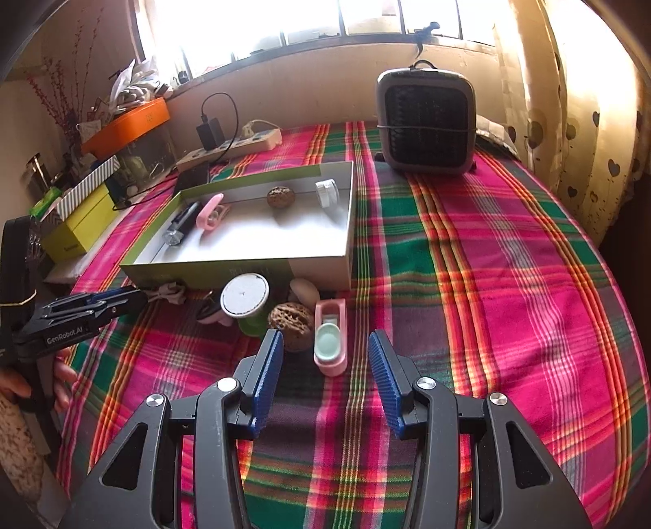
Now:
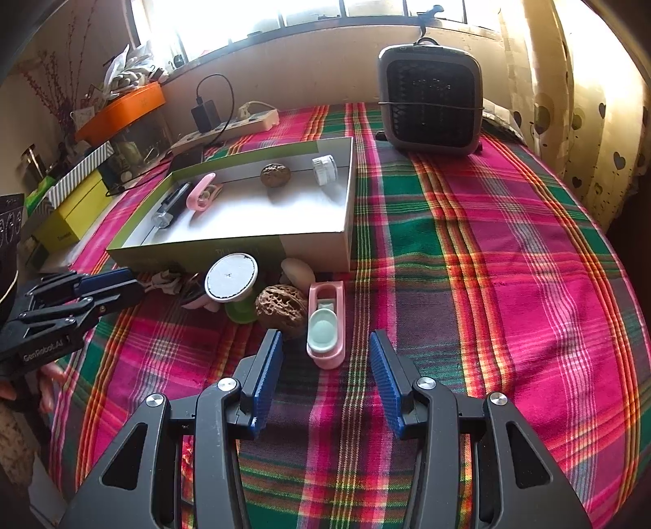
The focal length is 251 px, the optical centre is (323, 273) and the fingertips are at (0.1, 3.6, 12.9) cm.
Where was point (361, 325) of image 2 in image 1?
[361, 337]
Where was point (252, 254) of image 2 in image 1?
[264, 275]
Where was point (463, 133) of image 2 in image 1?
[457, 154]
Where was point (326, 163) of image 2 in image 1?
[328, 187]
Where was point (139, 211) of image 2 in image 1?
[149, 228]
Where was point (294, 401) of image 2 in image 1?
[302, 404]
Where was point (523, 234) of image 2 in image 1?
[512, 250]
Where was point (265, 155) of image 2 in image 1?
[270, 177]
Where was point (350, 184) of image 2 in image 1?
[351, 207]
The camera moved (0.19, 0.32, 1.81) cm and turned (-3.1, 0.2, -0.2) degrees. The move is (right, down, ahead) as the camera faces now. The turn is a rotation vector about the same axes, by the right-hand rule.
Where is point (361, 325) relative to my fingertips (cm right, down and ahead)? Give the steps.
Same point in image 1: (361, 337)
Lens distortion: small
With the camera's turn undone = (361, 337) rotated by (3.1, -0.2, 0.2) degrees = (359, 323)
Shift in x = 359 - 361 = -2 px, too small to triangulate
Depth ≈ 13.6 cm
Right of the camera = (x - centre x) × depth / focal length = (361 - 323) × 13.6 / 251 = 2.1 cm
Down from the camera = (y - centre y) × depth / focal length = (325 - 273) × 13.6 / 251 = 2.8 cm
Offset = (right, down, depth) - fingertips = (2.1, 2.8, 13.6) - (0.1, 3.6, 12.9) = (2.0, -0.8, 0.7) cm
Would closing now pinch that exact spot? maybe
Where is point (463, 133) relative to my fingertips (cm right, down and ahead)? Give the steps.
Same point in image 1: (457, 154)
Lens distortion: too large to triangulate
Depth ≈ 20.8 cm
Right of the camera ≈ 15.0 cm
Down from the camera ≈ -15.0 cm
Offset = (right, down, depth) - fingertips = (15.0, -15.0, 20.8) - (0.1, 3.6, 12.9) = (14.9, -18.6, 7.9) cm
Would closing now pinch that exact spot? no
